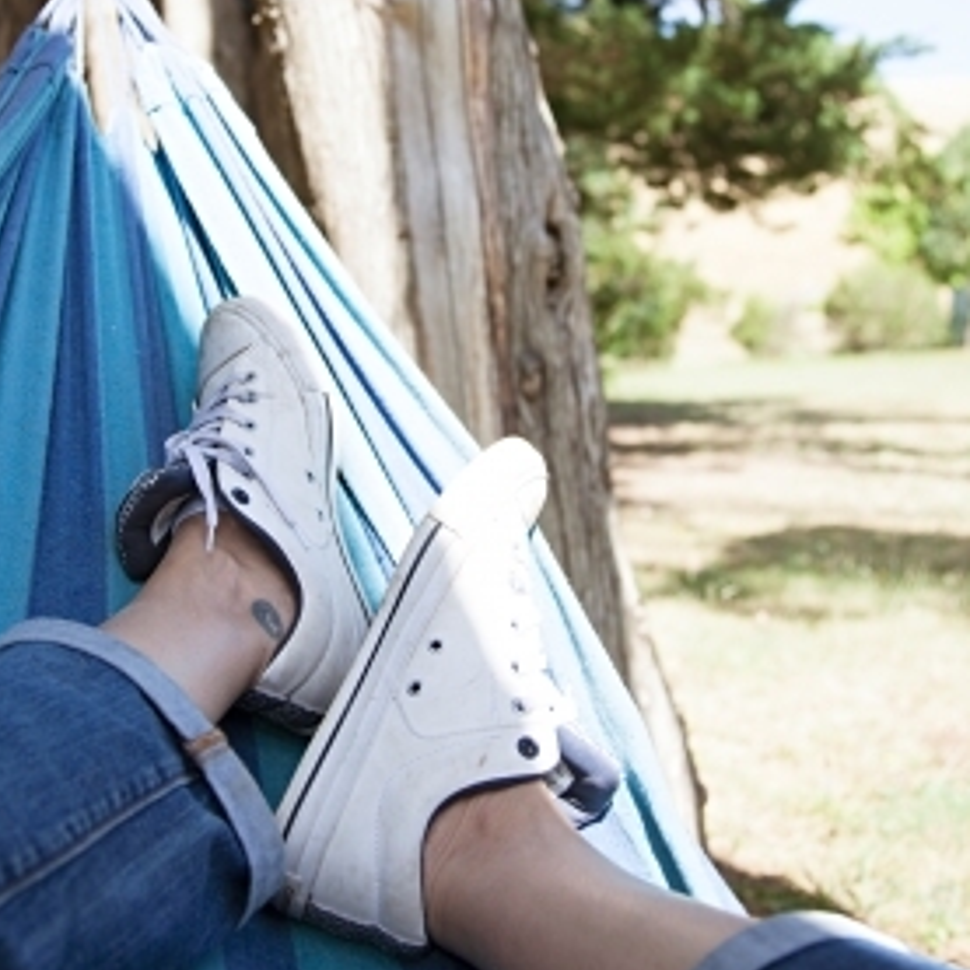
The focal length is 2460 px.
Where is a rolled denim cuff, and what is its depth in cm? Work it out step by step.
Position in the image: (190, 740)
Endpoints: (68, 621), (285, 863)
Size in pixels = √((285 - 68)² + (863 - 621)²) = 325 px
Real size ≈ 14.5 cm
Distance = focal length · real size / size in pixels = 2460 · 14.5 / 325 = 109.8 cm
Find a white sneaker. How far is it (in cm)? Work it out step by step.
Position in the image: (432, 712)
Endpoints: (341, 933), (537, 456)
Size in pixels = √((537 - 341)² + (933 - 456)²) = 516 px
Real size ≈ 24.8 cm
Distance = focal length · real size / size in pixels = 2460 · 24.8 / 516 = 118.2 cm
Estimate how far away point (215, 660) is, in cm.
118.5
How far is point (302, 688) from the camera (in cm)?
123.5
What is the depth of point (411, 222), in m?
1.62
